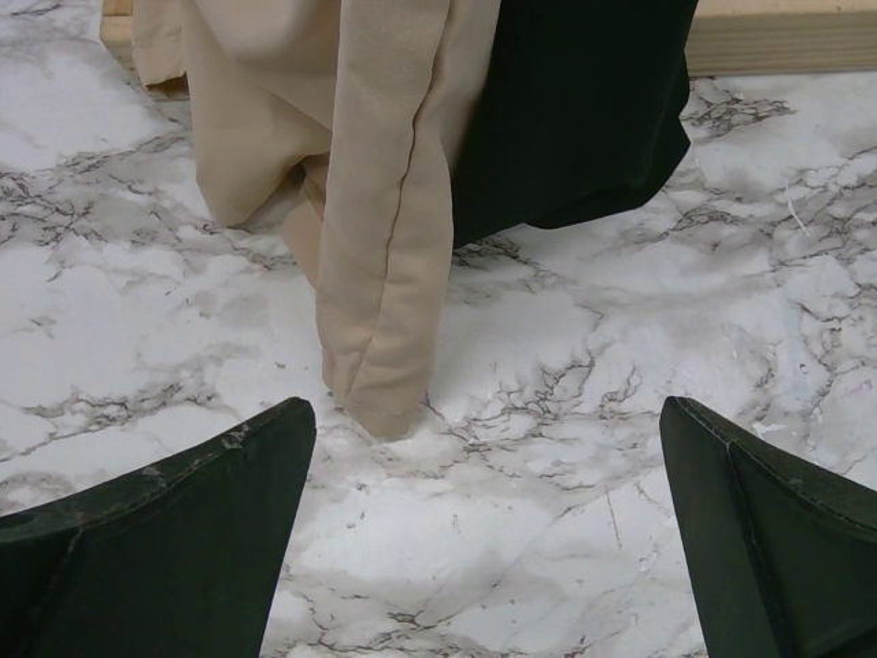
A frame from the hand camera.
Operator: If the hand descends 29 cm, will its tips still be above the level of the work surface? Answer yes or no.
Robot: No.
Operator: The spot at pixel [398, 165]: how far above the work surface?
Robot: 17.0 cm.
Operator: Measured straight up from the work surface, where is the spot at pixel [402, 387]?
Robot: 5.2 cm.
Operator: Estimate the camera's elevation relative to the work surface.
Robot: 32.8 cm.
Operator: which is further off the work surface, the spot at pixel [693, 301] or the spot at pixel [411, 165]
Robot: The spot at pixel [411, 165].
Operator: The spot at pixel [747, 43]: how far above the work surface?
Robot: 2.9 cm.
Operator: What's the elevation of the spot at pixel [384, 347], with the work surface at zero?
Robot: 7.7 cm.
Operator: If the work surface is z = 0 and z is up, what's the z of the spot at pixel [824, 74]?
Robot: 0.0 cm.
